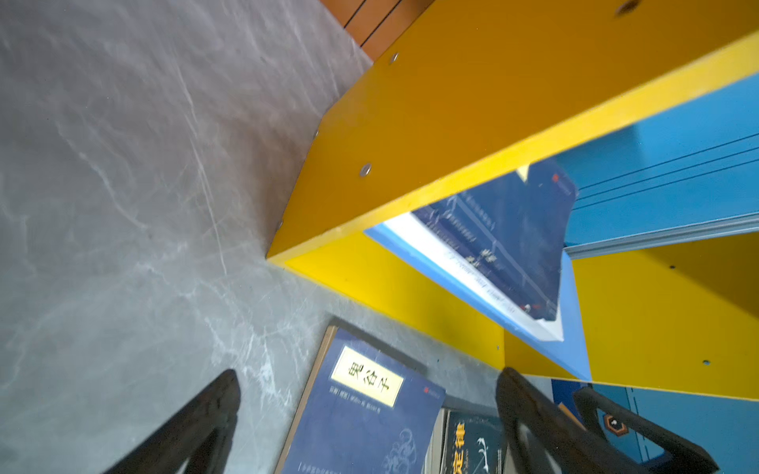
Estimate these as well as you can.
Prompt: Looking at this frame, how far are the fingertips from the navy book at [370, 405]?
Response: 0.227 m

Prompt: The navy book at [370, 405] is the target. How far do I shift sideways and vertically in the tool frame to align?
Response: right: 0.002 m / down: 0.195 m

